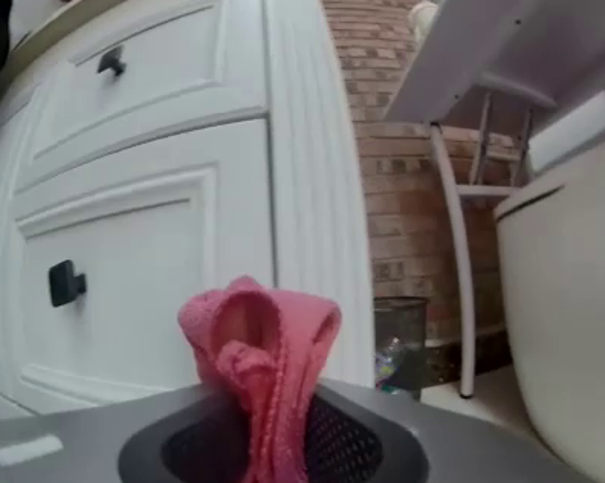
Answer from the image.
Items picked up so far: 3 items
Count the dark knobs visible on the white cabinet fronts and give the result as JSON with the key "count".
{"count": 2}
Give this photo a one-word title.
Gripped
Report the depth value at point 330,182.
about 13.2 centimetres
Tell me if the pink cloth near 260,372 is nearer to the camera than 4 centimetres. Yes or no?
no
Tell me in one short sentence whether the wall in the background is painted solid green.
No, the wall in the background is not solid green.
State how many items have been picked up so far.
3 items
